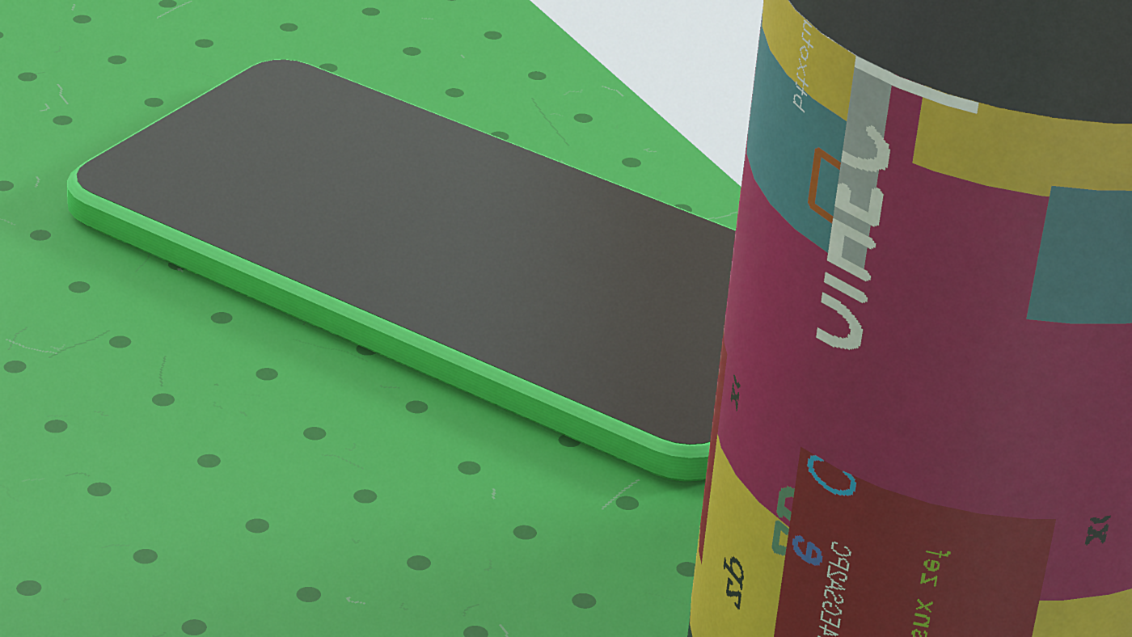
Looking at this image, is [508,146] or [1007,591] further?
[508,146]

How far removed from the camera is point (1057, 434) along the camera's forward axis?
1.203ft

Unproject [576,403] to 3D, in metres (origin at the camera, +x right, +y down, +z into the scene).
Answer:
(0.002, 0.016, 0.534)

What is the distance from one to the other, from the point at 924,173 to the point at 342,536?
0.612 feet

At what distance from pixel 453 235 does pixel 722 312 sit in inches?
2.29

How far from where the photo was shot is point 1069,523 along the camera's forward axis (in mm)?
375

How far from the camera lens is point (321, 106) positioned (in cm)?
62.1

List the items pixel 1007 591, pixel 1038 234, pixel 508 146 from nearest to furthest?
1. pixel 1038 234
2. pixel 1007 591
3. pixel 508 146

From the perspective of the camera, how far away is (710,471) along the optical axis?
0.415 metres

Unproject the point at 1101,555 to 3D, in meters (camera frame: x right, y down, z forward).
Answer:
(0.071, 0.031, 0.380)

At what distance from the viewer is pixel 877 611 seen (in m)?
0.388

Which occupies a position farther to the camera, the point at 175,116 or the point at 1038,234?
the point at 175,116

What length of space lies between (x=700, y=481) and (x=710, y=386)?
0.021 meters

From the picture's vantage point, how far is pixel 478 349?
0.547 m

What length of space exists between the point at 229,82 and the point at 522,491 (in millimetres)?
148

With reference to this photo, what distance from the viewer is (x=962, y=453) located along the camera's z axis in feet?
1.214

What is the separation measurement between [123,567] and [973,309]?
194mm

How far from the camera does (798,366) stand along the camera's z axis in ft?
1.245

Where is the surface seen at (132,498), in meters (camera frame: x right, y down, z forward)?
(-0.078, 0.032, 0.514)

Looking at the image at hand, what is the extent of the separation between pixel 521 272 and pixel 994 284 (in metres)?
0.224

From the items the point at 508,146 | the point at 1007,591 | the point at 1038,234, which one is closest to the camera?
the point at 1038,234

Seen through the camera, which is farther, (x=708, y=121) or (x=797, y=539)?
(x=708, y=121)

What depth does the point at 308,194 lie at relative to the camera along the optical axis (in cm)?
59.0
